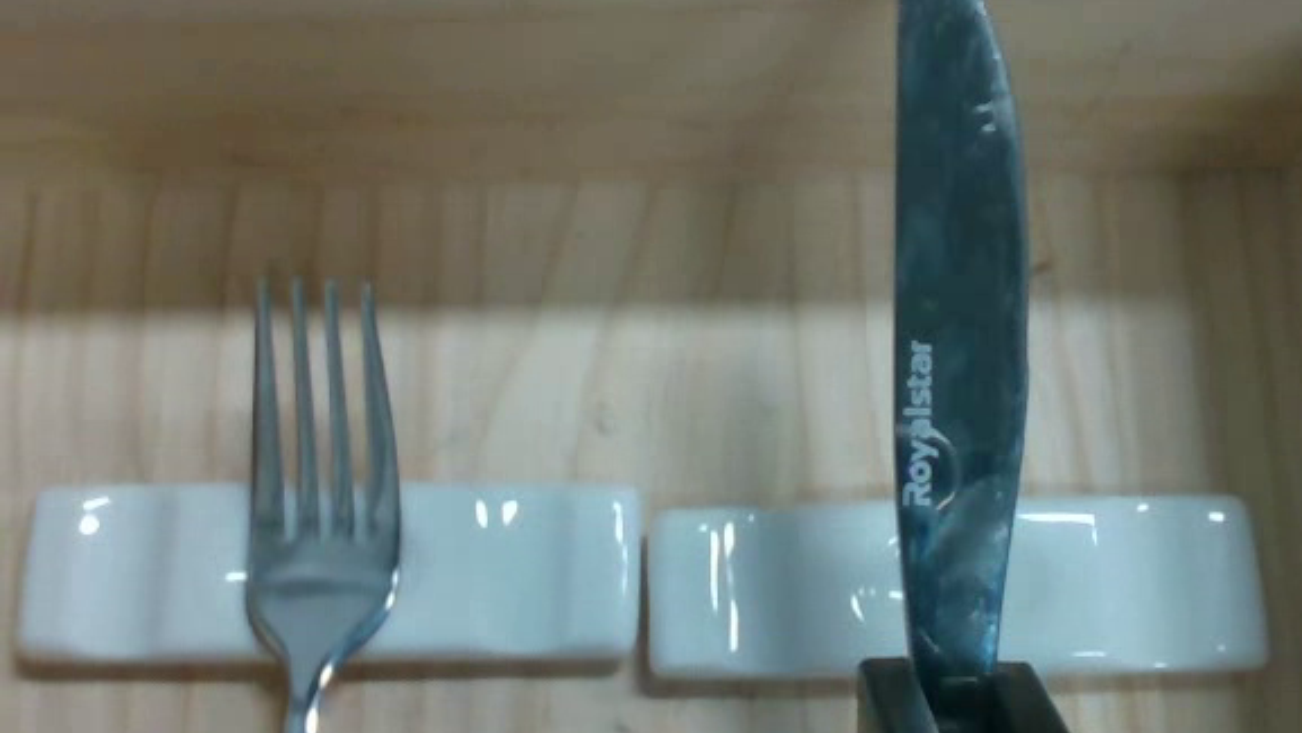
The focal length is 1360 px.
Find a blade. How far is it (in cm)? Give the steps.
Position in the image: (960, 312)
Opposite edges: (897, 328), (1025, 330)
Size in pixels = sqrt((1025 - 897)^2 + (330 - 328)^2) = 128 px
Real size: about 1.6 cm
Depth = focal length * real size / size in pixels = 1360 * 1.6 / 128 = 17.0 cm
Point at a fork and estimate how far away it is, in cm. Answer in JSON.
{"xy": [319, 564], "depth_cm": 25.6}
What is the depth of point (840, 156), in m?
0.284
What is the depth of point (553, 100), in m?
0.261
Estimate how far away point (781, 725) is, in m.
0.261
